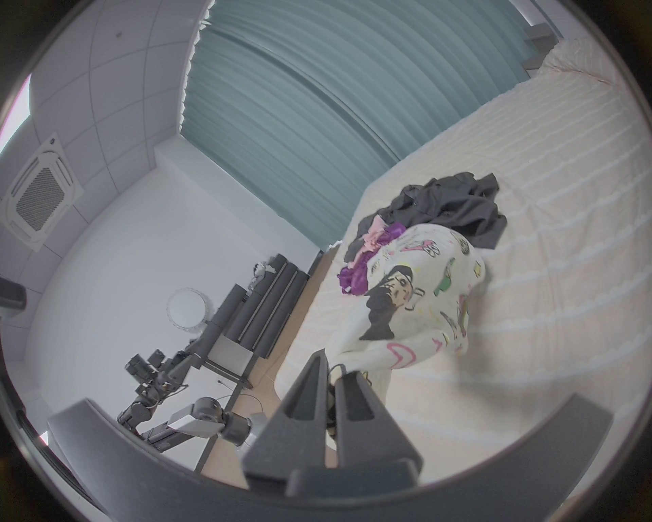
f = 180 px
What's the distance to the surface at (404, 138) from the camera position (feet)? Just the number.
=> 3.8
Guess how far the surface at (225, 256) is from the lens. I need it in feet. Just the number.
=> 7.1
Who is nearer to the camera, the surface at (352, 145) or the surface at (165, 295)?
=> surface at (352, 145)
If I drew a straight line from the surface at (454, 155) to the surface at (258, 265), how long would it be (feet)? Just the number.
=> 7.5
